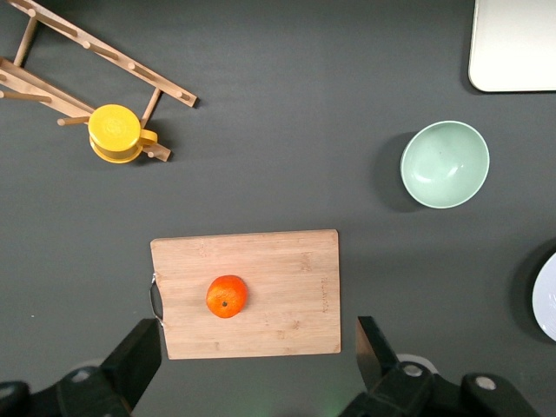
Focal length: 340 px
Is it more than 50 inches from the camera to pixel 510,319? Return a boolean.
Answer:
false
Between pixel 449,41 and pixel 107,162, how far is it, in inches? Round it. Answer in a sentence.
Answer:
As the crow flies, pixel 107,162 to pixel 449,41 is 24 inches.
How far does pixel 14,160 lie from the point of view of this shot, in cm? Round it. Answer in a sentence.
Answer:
From the viewpoint of this photo, pixel 14,160 is 58 centimetres away.
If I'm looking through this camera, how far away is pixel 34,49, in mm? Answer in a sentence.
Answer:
Measured from the camera, pixel 34,49 is 546 millimetres away.
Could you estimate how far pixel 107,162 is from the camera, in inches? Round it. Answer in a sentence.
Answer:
The range from the camera to pixel 107,162 is 23 inches.
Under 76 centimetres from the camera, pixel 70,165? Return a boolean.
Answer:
true
